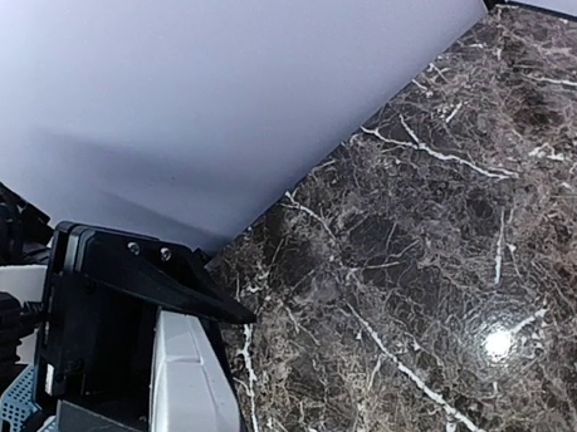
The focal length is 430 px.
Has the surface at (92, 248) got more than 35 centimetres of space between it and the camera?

No

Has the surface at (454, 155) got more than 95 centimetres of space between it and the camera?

No

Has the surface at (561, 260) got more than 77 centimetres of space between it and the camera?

No

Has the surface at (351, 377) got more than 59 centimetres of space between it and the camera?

No

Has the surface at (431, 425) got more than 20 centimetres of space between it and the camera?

Yes

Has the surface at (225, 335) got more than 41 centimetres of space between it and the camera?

Yes

